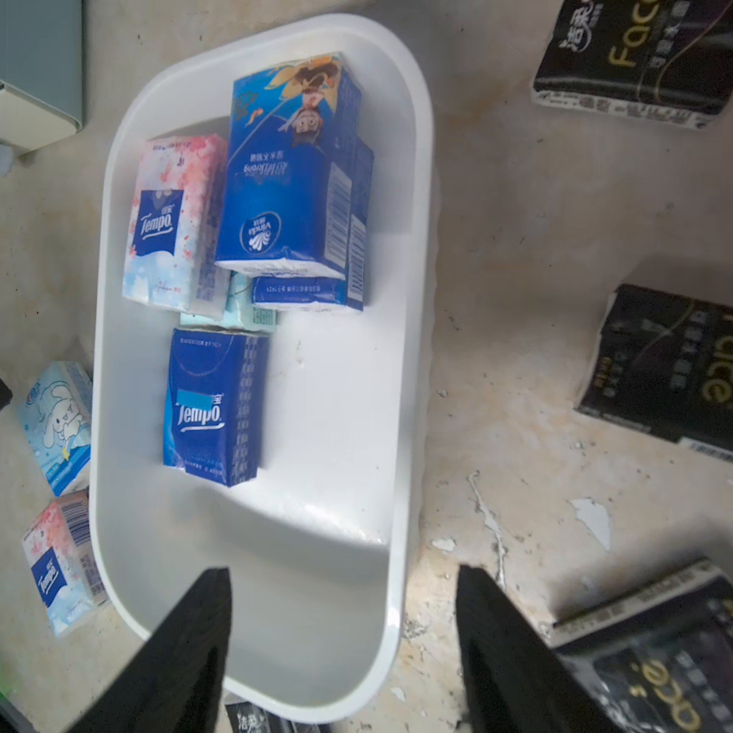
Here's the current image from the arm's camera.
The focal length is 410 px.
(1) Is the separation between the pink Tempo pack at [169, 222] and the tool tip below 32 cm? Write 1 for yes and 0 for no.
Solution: 1
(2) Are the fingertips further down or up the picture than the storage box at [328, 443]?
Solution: down
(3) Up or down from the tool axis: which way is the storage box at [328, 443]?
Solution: down
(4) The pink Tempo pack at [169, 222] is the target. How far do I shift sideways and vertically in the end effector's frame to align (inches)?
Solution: left 2.8 in / up 2.3 in
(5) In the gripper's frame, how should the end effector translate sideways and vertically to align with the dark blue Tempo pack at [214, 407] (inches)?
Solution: left 2.3 in / down 1.0 in
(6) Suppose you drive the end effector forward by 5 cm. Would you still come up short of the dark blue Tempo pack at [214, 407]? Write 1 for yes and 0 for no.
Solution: 1
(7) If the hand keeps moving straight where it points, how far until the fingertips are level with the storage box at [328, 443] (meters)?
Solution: 0.112 m
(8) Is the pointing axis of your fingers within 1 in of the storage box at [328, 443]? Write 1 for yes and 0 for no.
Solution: 0
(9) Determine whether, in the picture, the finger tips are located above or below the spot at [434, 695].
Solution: above
